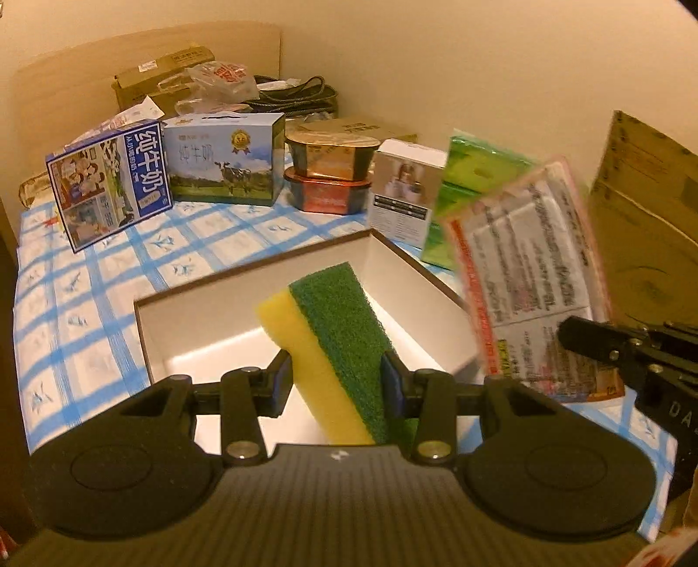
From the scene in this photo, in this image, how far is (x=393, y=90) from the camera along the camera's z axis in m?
1.149

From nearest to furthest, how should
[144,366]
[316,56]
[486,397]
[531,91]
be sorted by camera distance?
[486,397], [144,366], [531,91], [316,56]

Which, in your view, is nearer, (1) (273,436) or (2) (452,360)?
(1) (273,436)

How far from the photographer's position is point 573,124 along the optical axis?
2.420 ft

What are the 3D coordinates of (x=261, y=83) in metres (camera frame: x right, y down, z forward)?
(-0.367, -0.905, 1.293)

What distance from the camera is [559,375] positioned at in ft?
0.528

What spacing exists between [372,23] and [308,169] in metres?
0.916

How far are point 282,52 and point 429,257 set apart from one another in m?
1.520

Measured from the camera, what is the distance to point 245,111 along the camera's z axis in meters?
0.929

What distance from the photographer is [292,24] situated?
1302 millimetres

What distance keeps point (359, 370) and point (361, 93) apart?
139.9cm

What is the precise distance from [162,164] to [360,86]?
0.960 meters

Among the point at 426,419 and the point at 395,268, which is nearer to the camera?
the point at 426,419

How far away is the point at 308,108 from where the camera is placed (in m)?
1.206

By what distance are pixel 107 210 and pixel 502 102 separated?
119.1 centimetres

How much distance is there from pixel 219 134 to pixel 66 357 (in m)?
0.549

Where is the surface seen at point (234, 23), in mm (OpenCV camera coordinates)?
(-514, -1243, 1170)

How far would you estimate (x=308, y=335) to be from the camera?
0.134 m

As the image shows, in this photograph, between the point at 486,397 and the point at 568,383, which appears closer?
the point at 486,397

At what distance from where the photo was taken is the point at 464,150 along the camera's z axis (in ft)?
1.621

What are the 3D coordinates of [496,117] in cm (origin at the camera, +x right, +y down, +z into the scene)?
(53.6, -54.6, 92.4)

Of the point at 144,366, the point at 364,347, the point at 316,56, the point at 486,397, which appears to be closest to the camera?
the point at 486,397

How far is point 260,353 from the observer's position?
16.71 inches
